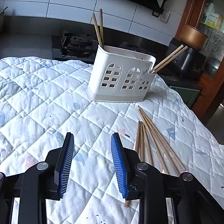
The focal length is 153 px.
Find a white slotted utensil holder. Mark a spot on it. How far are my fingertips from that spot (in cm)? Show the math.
Where the fingertips would meet: pixel (91, 138), depth ~ 13.1 cm
White slotted utensil holder: pixel (122, 77), depth ~ 39.8 cm
Forward = object depth - fingertip depth = 39.8 - 13.1 = 26.7 cm
Right of the fingertips ~ 8.2 cm
Down from the fingertips ~ -9.1 cm
Distance = sqrt(forward**2 + right**2 + down**2) = sqrt(26.7**2 + 8.2**2 + (-9.1)**2) = 29.4 cm
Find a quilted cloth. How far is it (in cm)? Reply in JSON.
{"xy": [31, 106], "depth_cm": 34.3}
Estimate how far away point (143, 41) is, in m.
1.199
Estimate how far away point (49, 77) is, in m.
0.465
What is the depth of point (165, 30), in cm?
120.7
